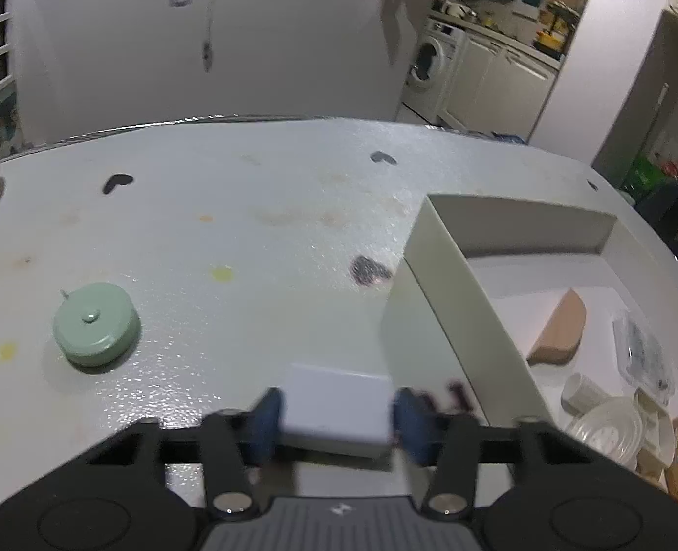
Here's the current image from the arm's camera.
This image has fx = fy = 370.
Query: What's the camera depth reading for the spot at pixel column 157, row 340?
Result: The depth is 178 millimetres.
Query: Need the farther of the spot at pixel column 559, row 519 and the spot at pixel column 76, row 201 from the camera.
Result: Probably the spot at pixel column 76, row 201.
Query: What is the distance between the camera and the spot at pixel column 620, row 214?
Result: It's about 468 millimetres away.
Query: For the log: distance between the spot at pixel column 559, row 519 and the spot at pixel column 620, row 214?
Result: Around 620 millimetres.
